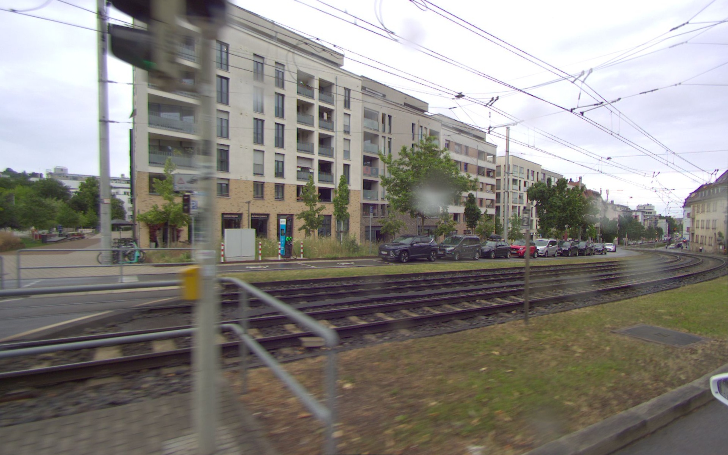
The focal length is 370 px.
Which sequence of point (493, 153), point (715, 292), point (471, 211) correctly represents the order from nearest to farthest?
1. point (715, 292)
2. point (471, 211)
3. point (493, 153)

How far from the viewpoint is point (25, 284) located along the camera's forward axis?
10325 mm

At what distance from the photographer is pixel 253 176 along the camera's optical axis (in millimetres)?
35418

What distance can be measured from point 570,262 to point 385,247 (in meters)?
11.0

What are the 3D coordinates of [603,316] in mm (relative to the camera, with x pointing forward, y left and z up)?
(6326, -4019, -1404)

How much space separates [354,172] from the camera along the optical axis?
4559 centimetres

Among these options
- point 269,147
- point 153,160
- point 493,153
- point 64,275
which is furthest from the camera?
point 493,153

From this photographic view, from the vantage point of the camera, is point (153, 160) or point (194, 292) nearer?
point (194, 292)

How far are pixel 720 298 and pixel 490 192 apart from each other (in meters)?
68.8

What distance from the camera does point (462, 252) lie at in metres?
26.3

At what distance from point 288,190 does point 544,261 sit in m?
25.9

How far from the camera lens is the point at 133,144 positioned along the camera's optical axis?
3330 cm

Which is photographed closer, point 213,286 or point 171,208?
point 213,286

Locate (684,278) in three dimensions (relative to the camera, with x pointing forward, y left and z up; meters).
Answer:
(13.70, -11.65, -1.70)

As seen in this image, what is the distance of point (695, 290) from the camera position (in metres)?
9.72

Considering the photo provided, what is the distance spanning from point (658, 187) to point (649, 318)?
30.3 m

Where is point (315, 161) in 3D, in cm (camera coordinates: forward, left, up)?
(4102, 567, 724)

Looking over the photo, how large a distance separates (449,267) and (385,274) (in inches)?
139

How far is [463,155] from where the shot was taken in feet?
217

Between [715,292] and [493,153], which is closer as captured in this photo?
[715,292]

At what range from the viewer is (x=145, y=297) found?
8318mm

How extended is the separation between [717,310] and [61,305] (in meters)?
12.9

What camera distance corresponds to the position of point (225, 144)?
33.6 m
